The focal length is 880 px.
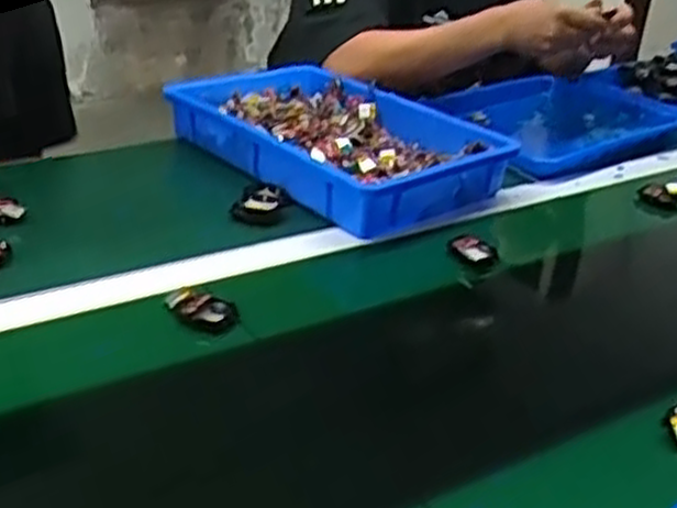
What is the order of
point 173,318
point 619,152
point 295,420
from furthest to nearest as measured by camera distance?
point 295,420
point 619,152
point 173,318

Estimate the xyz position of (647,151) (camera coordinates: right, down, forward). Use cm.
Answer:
(40.1, -13.3, 116.0)

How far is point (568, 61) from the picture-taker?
1.324 m

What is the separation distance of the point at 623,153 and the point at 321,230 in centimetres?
45.0

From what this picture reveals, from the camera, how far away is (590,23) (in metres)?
1.124

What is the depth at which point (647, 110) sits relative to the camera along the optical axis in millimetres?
1313

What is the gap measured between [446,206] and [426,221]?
1.04 inches

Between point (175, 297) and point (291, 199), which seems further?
point (291, 199)

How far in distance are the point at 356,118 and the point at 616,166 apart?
0.324 m

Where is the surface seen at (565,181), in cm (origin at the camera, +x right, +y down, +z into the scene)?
(27.0, -8.6, 106.1)

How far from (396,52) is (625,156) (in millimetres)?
343

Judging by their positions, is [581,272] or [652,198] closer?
[652,198]

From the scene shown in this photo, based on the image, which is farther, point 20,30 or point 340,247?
point 20,30

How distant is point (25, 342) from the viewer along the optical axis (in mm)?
694

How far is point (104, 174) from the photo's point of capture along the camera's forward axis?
103.0cm

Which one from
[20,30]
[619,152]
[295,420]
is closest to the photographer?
[20,30]

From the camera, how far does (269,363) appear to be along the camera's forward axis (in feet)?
4.374

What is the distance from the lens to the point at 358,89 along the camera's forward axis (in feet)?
3.701

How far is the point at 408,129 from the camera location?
41.99 inches

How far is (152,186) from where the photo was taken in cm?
100.2

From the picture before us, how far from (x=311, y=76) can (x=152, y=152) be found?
0.246 meters

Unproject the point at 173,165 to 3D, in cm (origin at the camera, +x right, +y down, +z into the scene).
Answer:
(-19.9, -10.6, 104.8)

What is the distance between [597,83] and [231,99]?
24.02 inches
